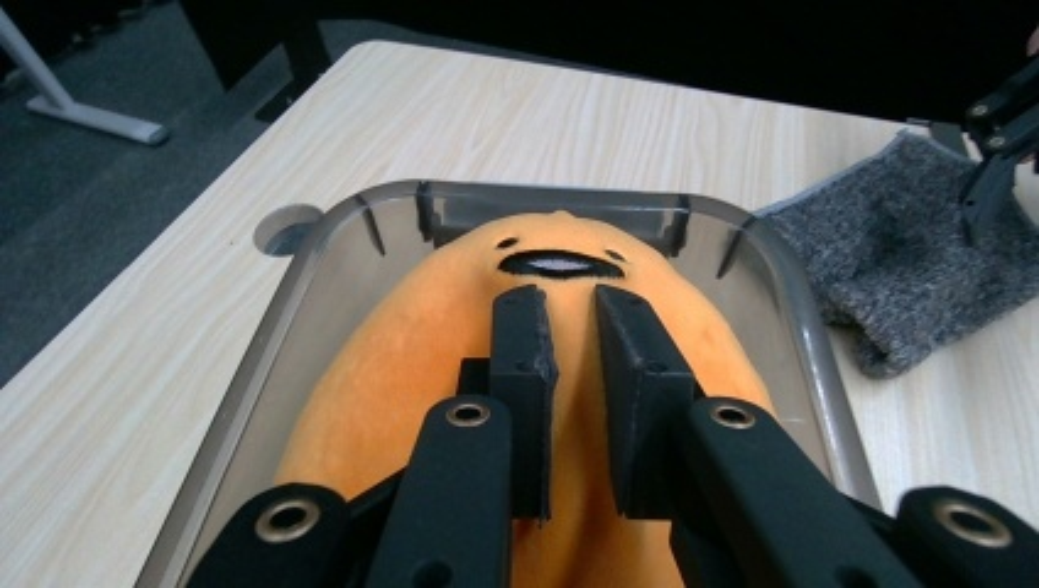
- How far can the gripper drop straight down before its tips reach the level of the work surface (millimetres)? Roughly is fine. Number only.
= 164
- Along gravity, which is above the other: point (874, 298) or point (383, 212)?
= point (383, 212)
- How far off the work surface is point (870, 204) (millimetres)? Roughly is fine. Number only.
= 21
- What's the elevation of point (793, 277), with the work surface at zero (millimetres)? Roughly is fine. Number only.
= 129
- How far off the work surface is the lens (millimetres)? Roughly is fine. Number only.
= 259
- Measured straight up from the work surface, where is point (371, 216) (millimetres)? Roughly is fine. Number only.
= 124
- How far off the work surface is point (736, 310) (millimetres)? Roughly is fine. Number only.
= 103
